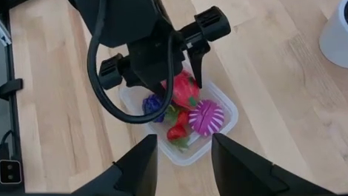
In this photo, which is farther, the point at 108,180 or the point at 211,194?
the point at 211,194

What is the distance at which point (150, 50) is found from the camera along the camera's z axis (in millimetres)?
250

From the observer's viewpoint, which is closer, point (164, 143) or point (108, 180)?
point (108, 180)

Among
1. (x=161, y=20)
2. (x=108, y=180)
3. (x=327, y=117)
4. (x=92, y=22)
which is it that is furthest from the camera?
(x=327, y=117)

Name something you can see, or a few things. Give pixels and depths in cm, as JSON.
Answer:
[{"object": "container", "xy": [181, 153], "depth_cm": 38.1}]

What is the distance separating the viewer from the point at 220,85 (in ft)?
1.353

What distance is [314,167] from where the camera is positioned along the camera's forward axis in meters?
0.346

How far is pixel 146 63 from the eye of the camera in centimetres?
25.0

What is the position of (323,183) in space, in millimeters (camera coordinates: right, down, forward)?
(206, 119, 338)

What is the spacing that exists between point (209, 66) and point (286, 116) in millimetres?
148

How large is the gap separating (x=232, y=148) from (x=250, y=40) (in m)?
0.379

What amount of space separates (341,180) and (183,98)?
244 millimetres

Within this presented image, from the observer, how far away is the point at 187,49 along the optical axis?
308 mm

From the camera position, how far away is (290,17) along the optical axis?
1.405 ft

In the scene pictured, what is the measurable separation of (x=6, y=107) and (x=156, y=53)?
426 mm

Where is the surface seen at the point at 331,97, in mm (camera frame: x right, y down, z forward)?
(237, -1, 373)

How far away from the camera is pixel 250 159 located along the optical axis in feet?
0.256

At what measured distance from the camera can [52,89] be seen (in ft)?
1.581
